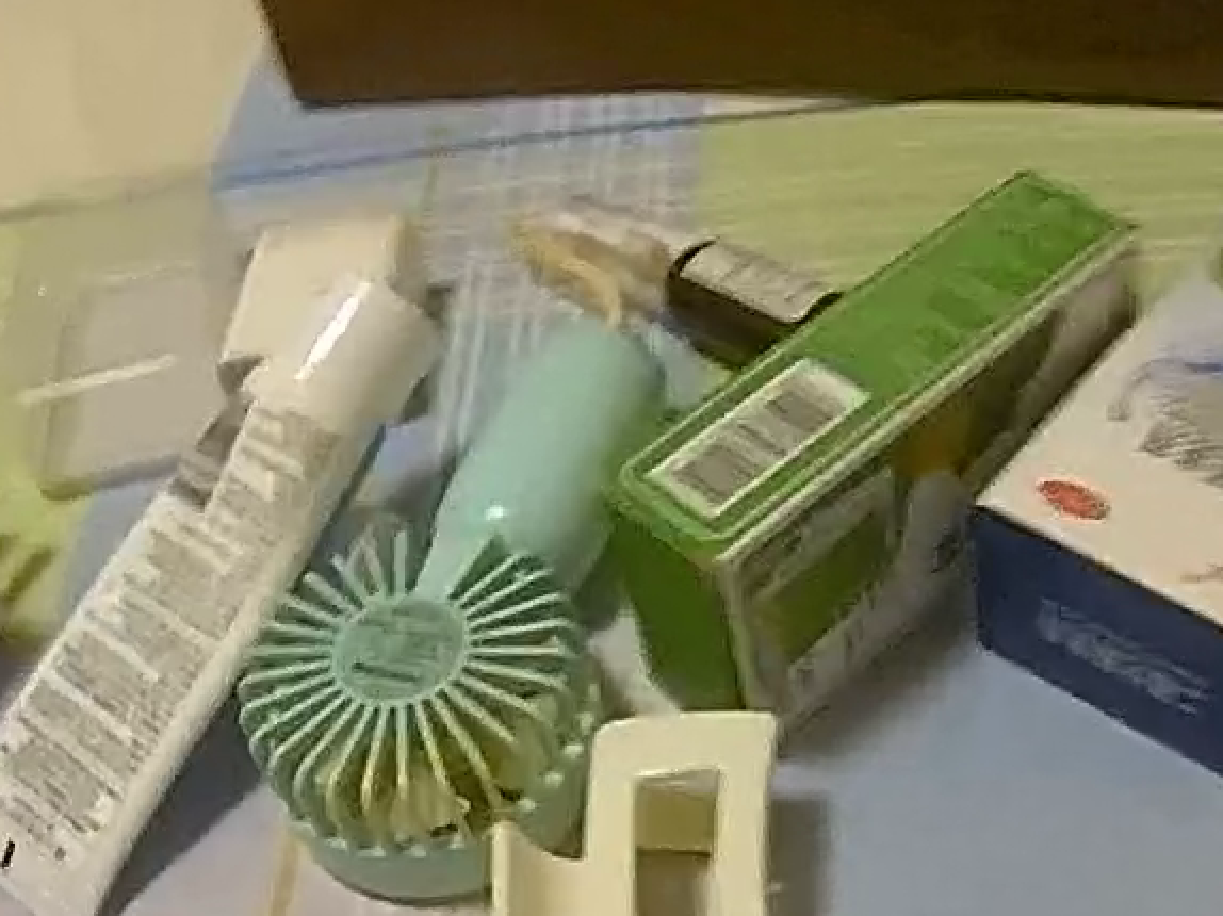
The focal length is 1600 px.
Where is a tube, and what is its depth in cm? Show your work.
Location: (56, 804)
Edges: (4, 889), (364, 280)
Apparent size = √((364 − 4)² + (889 − 280)²) = 707 px
Real size ≈ 13.8 cm
Distance from the camera = focal length × real size / apparent size = 1600 × 13.8 / 707 = 31.2 cm
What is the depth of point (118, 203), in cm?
44.7
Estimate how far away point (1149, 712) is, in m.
0.274
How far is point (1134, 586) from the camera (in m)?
0.254
